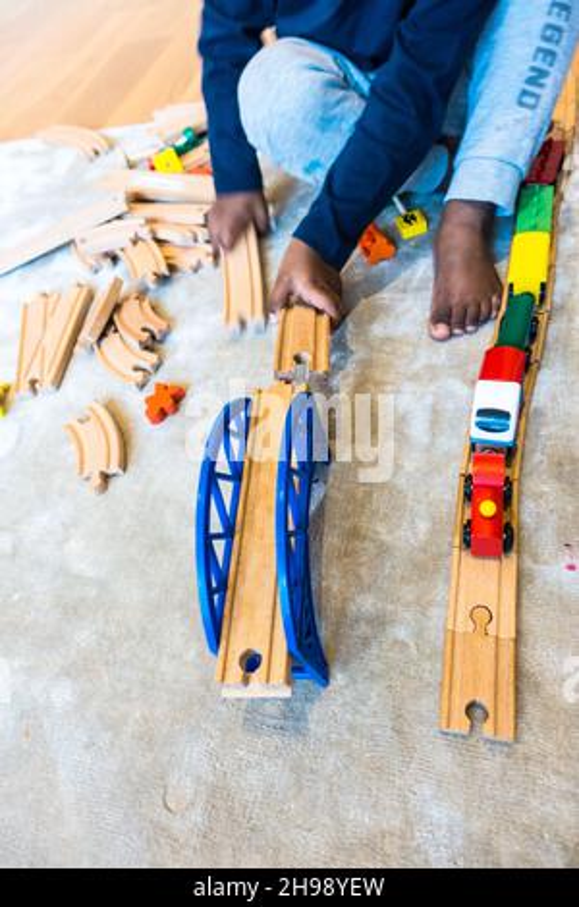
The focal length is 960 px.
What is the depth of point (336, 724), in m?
0.64
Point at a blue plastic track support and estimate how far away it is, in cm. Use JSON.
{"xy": [296, 537], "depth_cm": 66.2}
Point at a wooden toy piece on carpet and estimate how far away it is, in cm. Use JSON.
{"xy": [49, 338], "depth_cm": 90.6}
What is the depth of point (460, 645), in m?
0.65
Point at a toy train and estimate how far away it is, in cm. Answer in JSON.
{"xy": [510, 375], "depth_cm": 71.9}
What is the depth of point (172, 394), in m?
0.83
